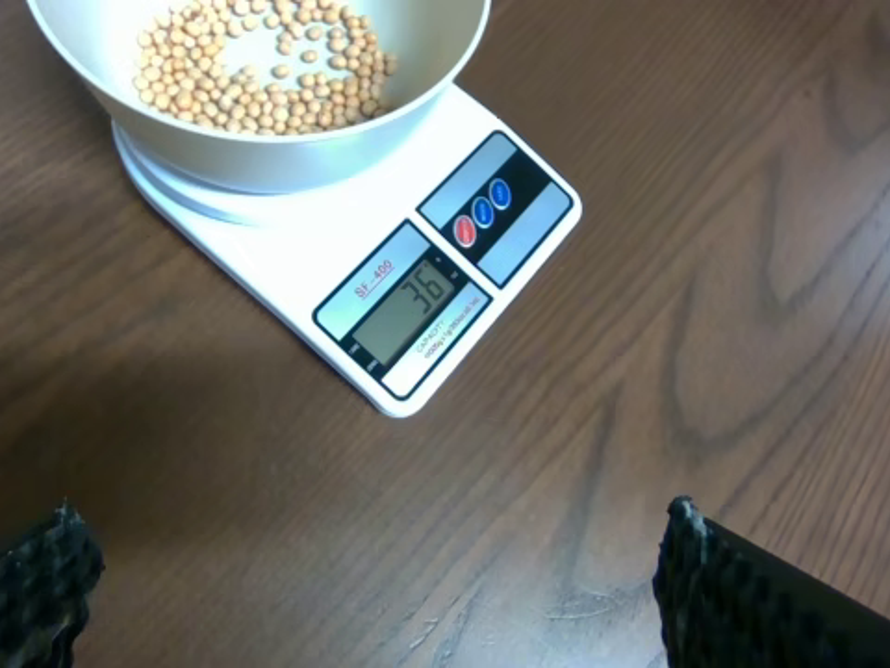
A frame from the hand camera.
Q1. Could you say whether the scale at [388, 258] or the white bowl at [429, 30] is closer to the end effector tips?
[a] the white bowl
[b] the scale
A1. [b]

